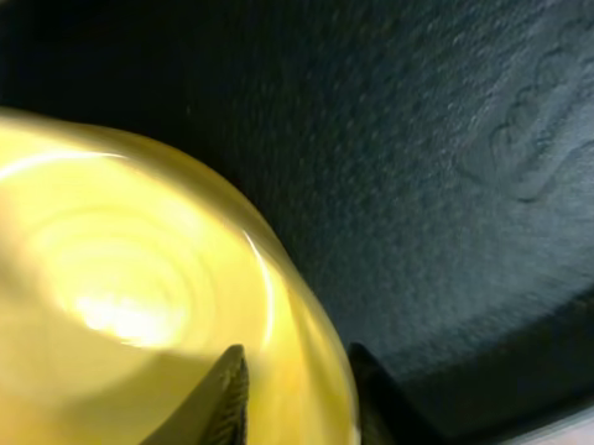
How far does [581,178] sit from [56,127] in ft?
0.442

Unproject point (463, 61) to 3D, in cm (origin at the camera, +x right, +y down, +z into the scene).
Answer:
(3.9, -3.8, 9.4)

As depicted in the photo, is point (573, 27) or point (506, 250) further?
point (506, 250)

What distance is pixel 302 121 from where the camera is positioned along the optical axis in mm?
100

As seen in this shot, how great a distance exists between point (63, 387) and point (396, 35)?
0.133 metres

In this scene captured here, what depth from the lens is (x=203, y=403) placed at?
66 millimetres

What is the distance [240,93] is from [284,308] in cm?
5.7

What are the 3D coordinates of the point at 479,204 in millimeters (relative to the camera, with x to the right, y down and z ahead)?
(50, -5, 109)

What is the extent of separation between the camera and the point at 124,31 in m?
0.091

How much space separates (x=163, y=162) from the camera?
98mm

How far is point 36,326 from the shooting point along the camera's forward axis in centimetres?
11.4

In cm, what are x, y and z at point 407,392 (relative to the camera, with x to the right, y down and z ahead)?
(3.8, 5.8, 13.6)

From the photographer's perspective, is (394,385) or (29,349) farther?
(29,349)

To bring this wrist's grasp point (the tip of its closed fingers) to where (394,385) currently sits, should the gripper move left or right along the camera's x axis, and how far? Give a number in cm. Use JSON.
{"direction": "right", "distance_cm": 1.8}

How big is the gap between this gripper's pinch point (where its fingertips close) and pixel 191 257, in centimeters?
3.8

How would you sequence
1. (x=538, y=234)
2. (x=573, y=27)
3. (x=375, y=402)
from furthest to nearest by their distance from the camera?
(x=538, y=234)
(x=573, y=27)
(x=375, y=402)

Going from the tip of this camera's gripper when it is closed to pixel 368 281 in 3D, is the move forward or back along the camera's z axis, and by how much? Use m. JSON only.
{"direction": "forward", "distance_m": 0.025}

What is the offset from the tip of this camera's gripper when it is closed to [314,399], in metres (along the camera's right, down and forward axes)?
(0.005, 0.010, 0.004)

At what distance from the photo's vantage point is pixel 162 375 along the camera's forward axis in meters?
0.120

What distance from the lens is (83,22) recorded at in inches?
3.57

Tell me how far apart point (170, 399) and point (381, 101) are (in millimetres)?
105

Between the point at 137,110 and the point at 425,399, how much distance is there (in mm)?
125

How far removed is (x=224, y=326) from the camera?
0.112 meters

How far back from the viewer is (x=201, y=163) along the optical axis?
104 millimetres

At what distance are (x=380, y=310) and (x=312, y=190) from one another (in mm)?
45

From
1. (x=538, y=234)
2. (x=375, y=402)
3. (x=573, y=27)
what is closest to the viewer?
(x=375, y=402)

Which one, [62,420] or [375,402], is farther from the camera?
[62,420]
